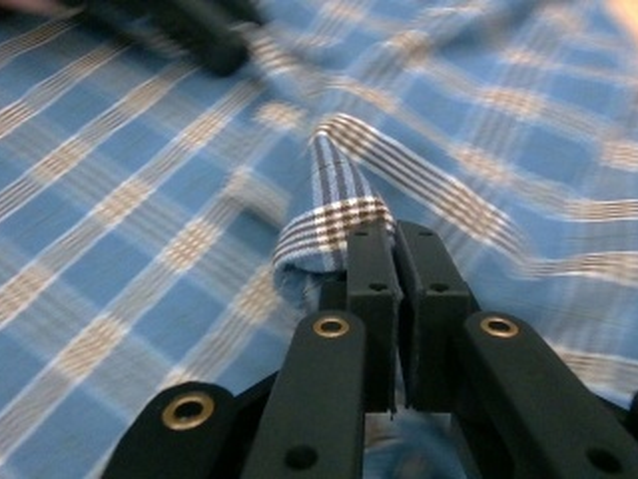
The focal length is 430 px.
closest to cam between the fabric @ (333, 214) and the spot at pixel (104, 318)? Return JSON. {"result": "fabric @ (333, 214)"}
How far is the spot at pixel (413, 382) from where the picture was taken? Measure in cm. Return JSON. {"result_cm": 8.2}
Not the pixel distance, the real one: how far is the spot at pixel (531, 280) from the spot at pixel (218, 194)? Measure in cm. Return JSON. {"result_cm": 12.4}
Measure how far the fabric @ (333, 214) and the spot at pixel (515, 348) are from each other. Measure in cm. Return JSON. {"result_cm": 6.8}
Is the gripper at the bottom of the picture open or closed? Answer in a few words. Closed, pinching something
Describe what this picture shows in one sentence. A black gripper with brass-coloured rings at its joints pinches a fold of blue plaid cloth with white and brown stripes, while another dark object is partly visible at the top left.
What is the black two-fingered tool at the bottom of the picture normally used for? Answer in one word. Grasping
